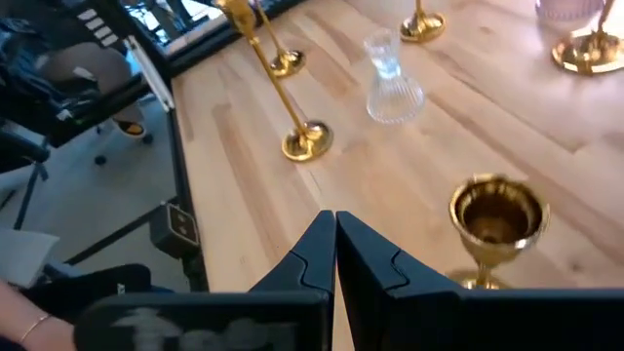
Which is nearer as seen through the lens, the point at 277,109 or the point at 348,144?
the point at 348,144

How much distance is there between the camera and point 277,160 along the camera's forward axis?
1.330 ft

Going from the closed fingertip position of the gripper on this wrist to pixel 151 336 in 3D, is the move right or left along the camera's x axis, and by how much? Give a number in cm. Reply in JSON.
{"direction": "left", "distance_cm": 2.8}

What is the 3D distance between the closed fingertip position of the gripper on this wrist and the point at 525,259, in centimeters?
21.3

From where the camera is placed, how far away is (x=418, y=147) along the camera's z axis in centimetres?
34.2

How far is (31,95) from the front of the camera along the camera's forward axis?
0.58 meters

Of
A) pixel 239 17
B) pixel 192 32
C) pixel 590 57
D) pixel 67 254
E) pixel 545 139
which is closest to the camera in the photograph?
pixel 239 17

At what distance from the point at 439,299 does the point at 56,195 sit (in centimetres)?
281.4

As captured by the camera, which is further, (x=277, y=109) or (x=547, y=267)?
(x=277, y=109)

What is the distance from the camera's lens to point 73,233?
1.88 m

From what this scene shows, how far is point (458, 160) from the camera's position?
31.6 cm

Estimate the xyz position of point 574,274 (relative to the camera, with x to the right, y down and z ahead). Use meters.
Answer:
(0.193, 0.074, 0.229)

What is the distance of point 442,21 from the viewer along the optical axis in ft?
1.47

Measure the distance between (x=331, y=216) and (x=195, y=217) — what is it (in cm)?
33.5

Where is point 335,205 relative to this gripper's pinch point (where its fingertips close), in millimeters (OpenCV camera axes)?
(17, 15, 227)

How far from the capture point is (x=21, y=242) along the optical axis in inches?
23.60

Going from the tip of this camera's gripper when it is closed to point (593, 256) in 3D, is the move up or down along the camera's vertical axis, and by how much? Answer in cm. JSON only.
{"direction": "down", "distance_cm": 4.3}

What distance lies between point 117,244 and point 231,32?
150.1 cm

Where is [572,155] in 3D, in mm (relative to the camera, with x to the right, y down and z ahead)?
(234, -16, 280)

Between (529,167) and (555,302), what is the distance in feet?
1.01

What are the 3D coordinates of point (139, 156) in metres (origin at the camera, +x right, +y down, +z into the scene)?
(-1.137, -0.115, 2.111)

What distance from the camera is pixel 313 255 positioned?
2.84 inches

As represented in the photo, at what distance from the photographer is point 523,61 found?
36.1cm

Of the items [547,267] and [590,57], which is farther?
[590,57]

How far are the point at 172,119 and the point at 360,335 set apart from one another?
562 mm

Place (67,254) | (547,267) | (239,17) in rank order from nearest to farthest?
(547,267)
(239,17)
(67,254)

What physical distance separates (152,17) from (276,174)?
452mm
